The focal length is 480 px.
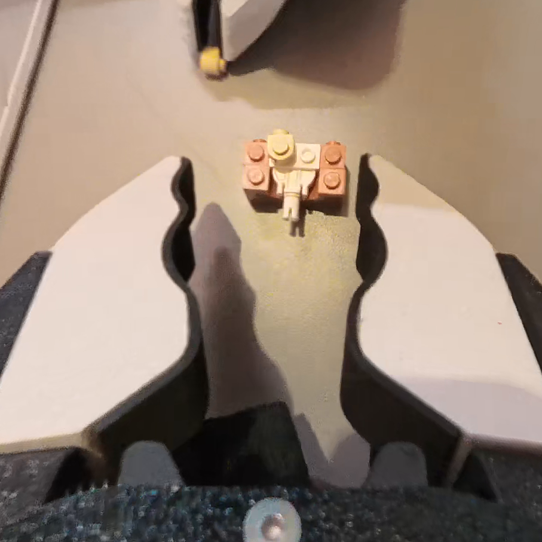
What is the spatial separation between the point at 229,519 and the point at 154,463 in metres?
0.013

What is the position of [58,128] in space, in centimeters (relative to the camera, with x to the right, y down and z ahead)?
(-7.9, -5.5, 17.5)

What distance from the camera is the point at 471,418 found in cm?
6.7

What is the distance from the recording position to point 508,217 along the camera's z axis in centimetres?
15.2

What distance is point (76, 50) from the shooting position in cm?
17.8

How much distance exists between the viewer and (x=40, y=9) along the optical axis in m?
0.179

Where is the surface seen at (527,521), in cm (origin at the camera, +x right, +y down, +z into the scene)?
(2.8, 2.7, 5.7)

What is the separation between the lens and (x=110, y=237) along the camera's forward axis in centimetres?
9.5

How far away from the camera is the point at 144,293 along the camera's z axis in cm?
8.4

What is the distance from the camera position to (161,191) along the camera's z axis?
0.107m

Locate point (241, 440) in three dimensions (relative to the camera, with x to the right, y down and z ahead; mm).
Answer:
(-9, 48, 153)

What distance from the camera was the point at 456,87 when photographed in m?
0.159

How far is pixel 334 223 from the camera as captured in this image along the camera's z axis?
0.522 ft
